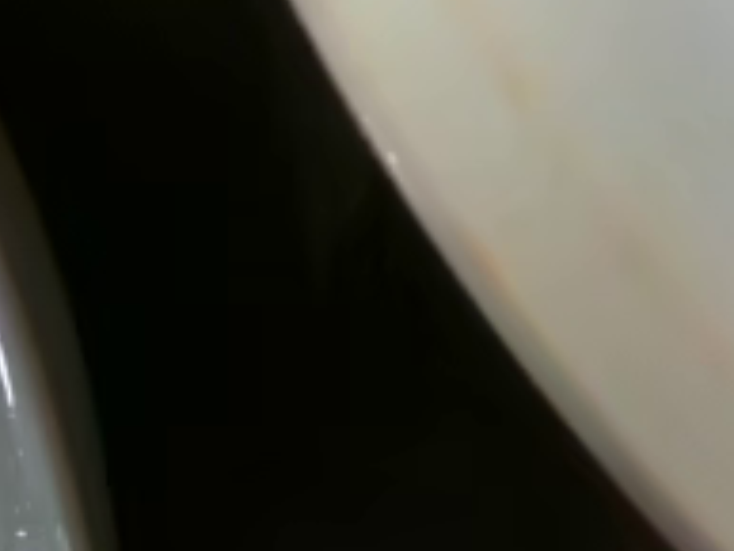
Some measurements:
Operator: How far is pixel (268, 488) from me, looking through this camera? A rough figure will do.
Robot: 4 in
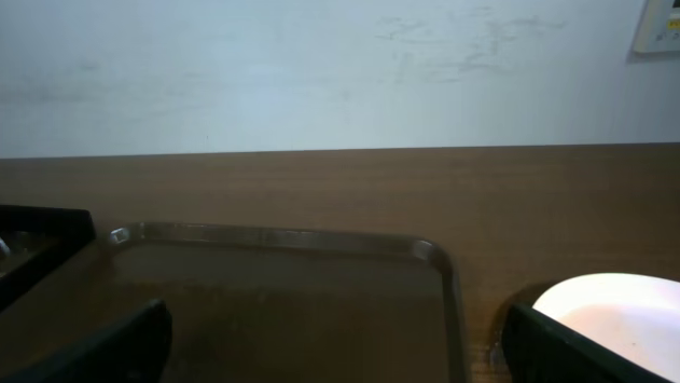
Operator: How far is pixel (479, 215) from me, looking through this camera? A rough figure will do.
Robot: 17 in
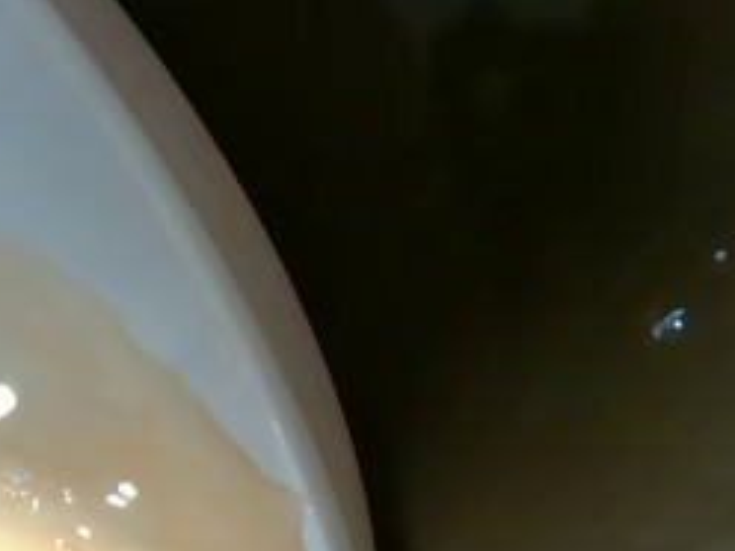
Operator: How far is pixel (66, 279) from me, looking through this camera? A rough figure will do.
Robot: 4 in
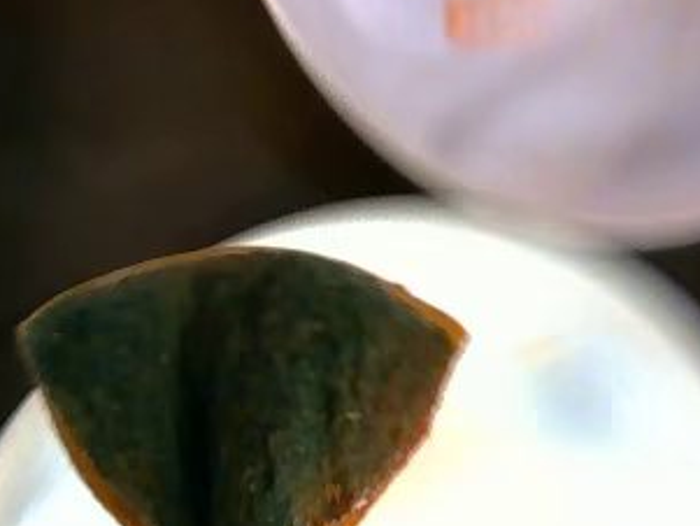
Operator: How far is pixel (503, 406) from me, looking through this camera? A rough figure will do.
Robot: 7 in
